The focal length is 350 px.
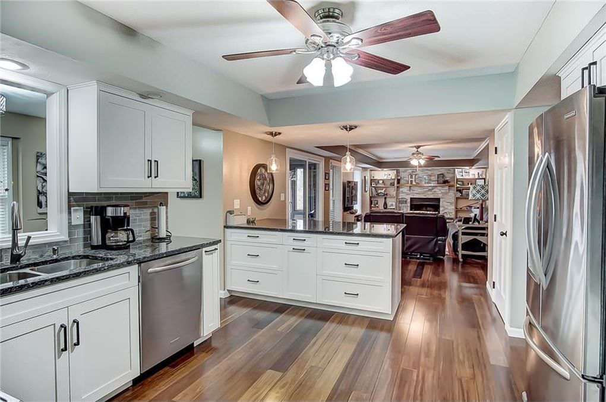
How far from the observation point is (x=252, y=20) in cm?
217

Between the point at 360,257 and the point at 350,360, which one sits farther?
the point at 360,257

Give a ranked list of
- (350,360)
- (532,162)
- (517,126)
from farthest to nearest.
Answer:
(517,126) > (350,360) > (532,162)

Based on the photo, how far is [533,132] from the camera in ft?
6.07

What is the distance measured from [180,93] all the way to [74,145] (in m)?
0.85

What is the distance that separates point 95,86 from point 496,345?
369 cm

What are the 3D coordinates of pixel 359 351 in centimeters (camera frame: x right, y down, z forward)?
(46, 122, 281)

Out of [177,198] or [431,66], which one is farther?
[177,198]

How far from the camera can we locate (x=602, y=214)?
4.14 feet

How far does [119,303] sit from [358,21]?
7.59ft

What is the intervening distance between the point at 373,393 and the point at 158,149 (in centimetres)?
242

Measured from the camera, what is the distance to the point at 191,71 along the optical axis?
2852mm

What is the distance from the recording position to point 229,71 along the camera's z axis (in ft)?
10.3

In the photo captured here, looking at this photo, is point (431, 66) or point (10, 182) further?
point (431, 66)

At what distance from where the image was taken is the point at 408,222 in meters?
6.43

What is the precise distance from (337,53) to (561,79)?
145 cm

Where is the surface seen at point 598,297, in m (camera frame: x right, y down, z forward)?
(1.08, 0.35, 1.26)

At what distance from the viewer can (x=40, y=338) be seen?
5.74ft

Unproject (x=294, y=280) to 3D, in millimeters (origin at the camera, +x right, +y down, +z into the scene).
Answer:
(-96, 886, 3863)

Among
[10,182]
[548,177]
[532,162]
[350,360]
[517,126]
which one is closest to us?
[548,177]

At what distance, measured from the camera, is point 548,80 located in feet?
7.60

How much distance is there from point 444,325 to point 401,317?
0.41 m

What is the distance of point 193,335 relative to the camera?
278 centimetres
